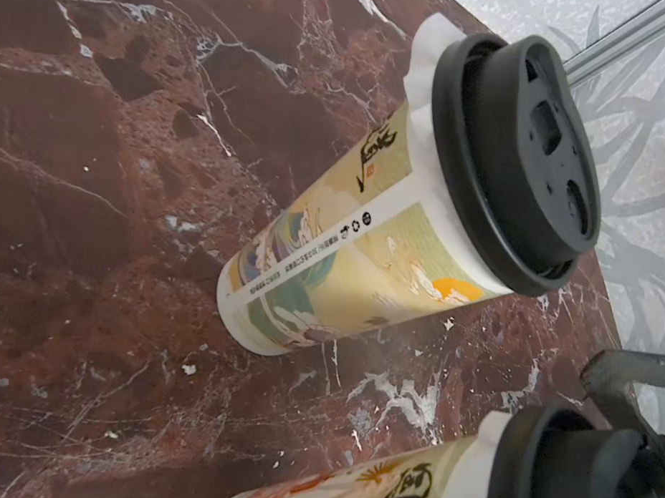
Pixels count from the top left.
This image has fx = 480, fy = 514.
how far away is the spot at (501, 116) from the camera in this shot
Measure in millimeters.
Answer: about 137 mm
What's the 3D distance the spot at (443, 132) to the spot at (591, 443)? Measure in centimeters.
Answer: about 9.0 cm
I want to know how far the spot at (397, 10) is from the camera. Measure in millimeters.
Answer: about 503 mm
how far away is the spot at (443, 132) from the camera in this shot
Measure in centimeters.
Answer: about 14.2 cm
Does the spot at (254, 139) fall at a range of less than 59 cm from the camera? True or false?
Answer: true
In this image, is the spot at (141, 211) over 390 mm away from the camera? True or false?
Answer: false
